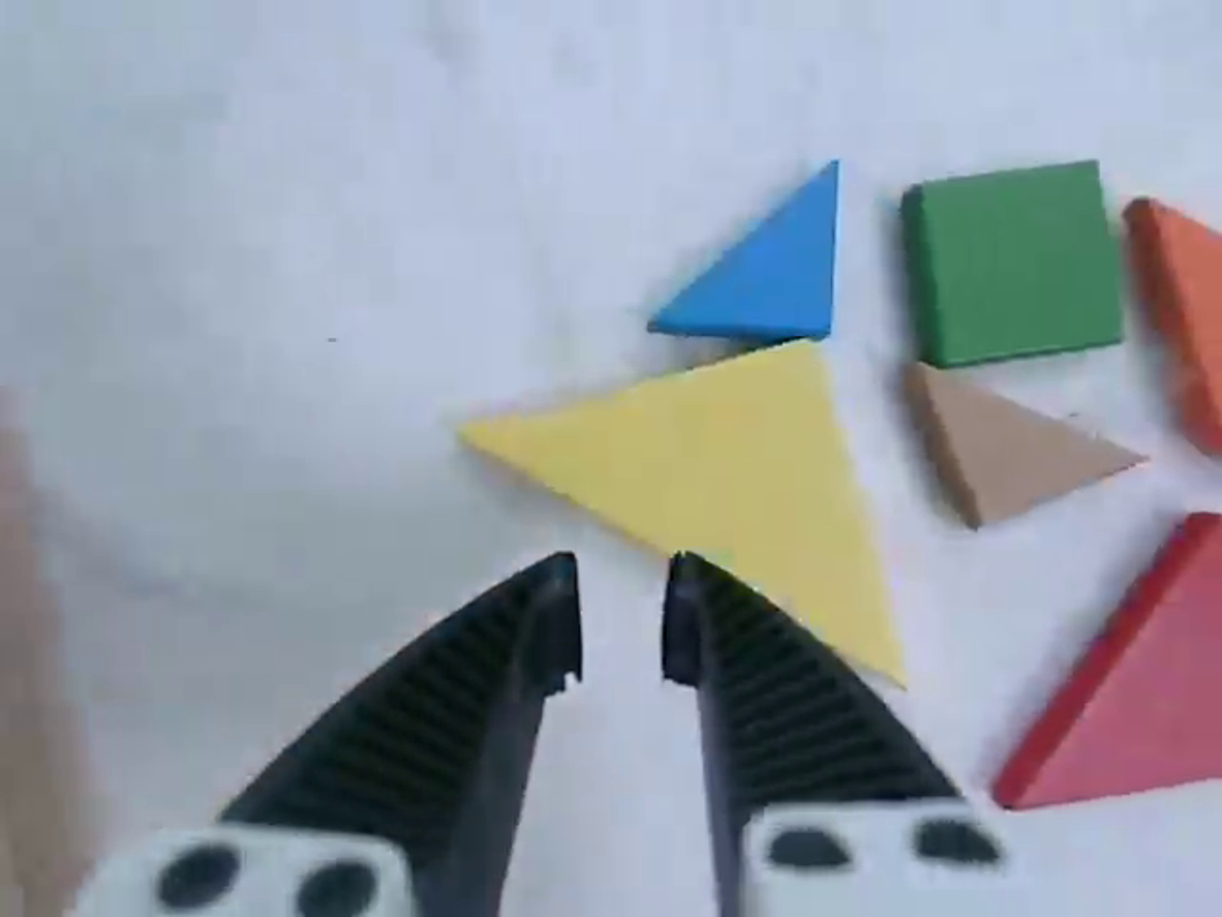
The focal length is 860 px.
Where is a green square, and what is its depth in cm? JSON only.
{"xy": [1011, 260], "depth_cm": 15.8}
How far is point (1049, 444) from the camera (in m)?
0.159
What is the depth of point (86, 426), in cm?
16.5
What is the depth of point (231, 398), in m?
0.165
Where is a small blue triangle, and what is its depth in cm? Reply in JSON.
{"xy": [774, 268], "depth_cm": 15.8}
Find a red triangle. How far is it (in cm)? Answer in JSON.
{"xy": [1127, 698], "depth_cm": 15.7}
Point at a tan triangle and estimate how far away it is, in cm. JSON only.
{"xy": [1003, 457], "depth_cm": 15.8}
